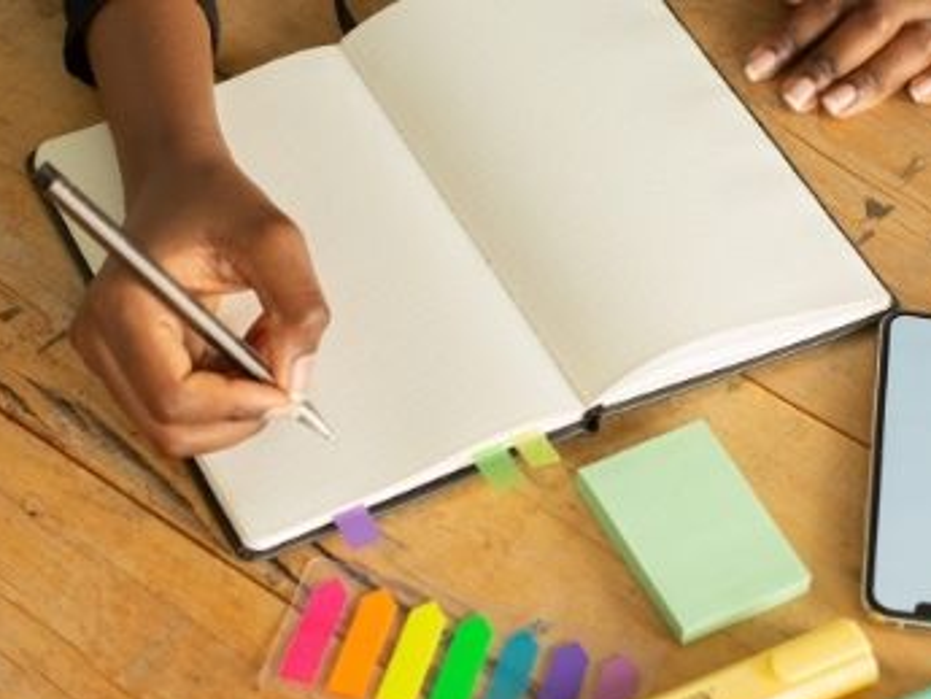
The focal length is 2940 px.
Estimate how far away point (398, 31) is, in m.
1.294
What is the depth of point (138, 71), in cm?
126.6
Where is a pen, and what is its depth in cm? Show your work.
Position in the image: (163, 284)
Endpoints: (33, 171), (330, 435)
Size in the image = sqrt((330 - 33)^2 + (435 - 171)^2) = 397 px
Actual size: about 14.7 cm
Distance = focal length * actual size / size in the image = 2940 * 14.7 / 397 = 108.9 cm
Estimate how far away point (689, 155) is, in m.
1.265
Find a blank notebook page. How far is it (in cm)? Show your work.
Position in the image: (379, 292)
Endpoints: (265, 66), (427, 476)
Size in the image = sqrt((427 - 265)^2 + (476 - 66)^2) = 441 px
Actual size: about 18.2 cm
Distance = focal length * actual size / size in the image = 2940 * 18.2 / 441 = 121.3 cm
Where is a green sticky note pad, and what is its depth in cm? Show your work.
Position in the image: (692, 533)
Endpoints: (616, 454), (767, 608)
Size in the image = sqrt((767 - 616)^2 + (608 - 454)^2) = 216 px
Actual size: about 8.6 cm
Distance = focal length * actual size / size in the image = 2940 * 8.6 / 216 = 117.1 cm
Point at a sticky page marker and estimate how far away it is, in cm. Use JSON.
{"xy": [460, 673], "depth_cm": 114.4}
